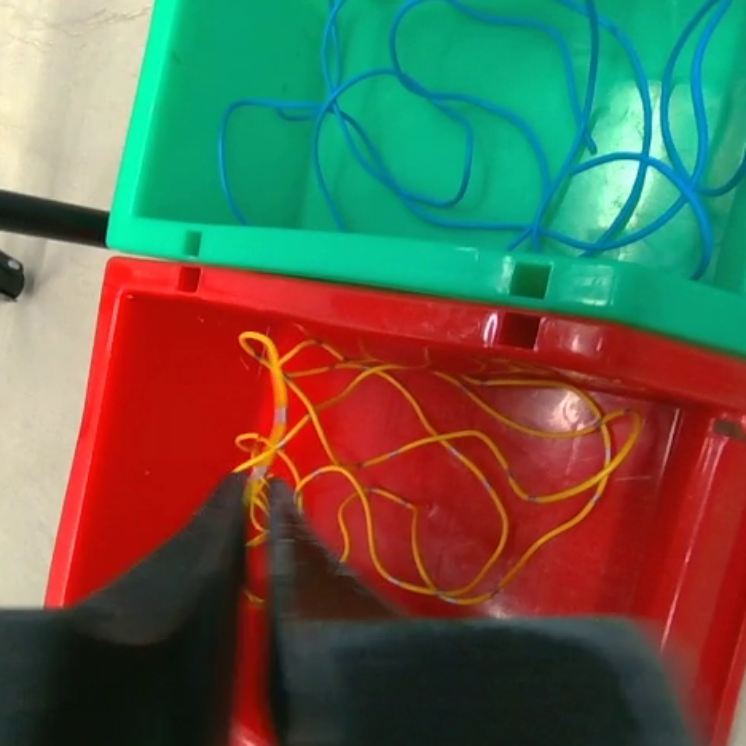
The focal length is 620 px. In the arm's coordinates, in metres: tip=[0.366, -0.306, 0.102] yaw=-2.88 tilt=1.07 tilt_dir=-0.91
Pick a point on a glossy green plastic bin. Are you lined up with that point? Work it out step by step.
Glossy green plastic bin: pixel (217, 54)
Spot straight below the gripper: (393, 477)
Error right in the picture: about -0.029 m
Error up in the picture: about 0.130 m
Picture right, in the arm's axes = (cos(yaw), sin(yaw)) = (cos(-2.88), sin(-2.88)) = (-0.966, -0.259)
Picture up, in the arm's axes = (-sin(yaw), cos(yaw)) = (0.259, -0.966)
Move = error right * picture right + error up * picture up = -0.029 * (-0.966, -0.259) + 0.130 * (0.259, -0.966) = (0.062, -0.118) m
Target = tip + move = (0.366, -0.306) + (0.062, -0.118) = (0.428, -0.424) m
Length of the move = sqrt(0.062^2 + (-0.118)^2) = 0.133 m
Lined up (within 0.02 m)? 0.133 >= 0.02, so no
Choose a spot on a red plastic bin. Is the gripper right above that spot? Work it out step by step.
Red plastic bin: pixel (678, 545)
Spot straight below the gripper: (393, 477)
Error right in the picture: about 0.085 m
Error up in the picture: about -0.011 m
Picture right, in the arm's axes = (cos(yaw), sin(yaw)) = (cos(-2.88), sin(-2.88)) = (-0.966, -0.259)
Picture up, in the arm's axes = (-sin(yaw), cos(yaw)) = (0.259, -0.966)
Move = error right * picture right + error up * picture up = 0.085 * (-0.966, -0.259) + (-0.011) * (0.259, -0.966) = (-0.085, -0.011) m
Target = tip + move = (0.366, -0.306) + (-0.085, -0.011) = (0.281, -0.317) m
Length of the move = sqrt((-0.085)^2 + (-0.011)^2) = 0.086 m
Lined up (within 0.02 m)? 0.086 >= 0.02, so no
